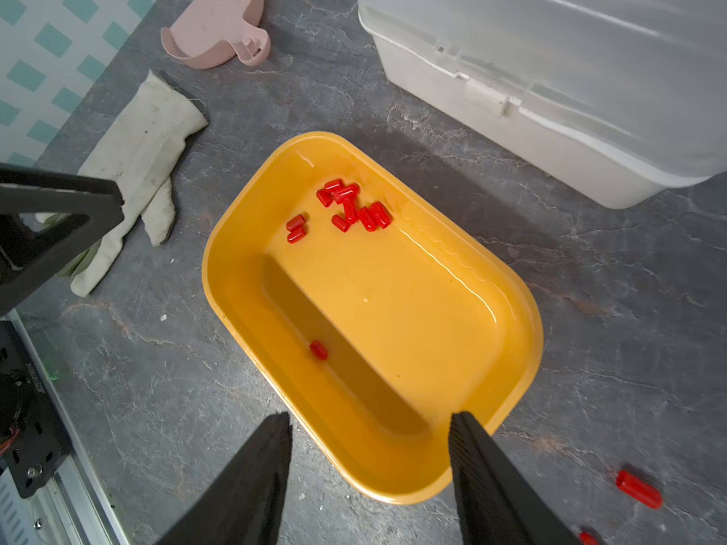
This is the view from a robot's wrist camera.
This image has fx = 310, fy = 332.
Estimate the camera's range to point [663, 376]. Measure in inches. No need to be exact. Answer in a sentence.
From the lens, point [663, 376] is about 8 in away.

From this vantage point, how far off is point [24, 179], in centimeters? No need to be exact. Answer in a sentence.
From the lens, point [24, 179] is about 16 cm away.

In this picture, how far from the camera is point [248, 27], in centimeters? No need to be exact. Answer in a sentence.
From where the picture was taken, point [248, 27] is about 33 cm away.

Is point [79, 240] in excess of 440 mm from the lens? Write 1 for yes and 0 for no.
0

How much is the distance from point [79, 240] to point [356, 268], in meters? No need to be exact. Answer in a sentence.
distance from point [79, 240] to point [356, 268] is roughly 0.19 m

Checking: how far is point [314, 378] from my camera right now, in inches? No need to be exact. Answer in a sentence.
The camera is separated from point [314, 378] by 10 in.

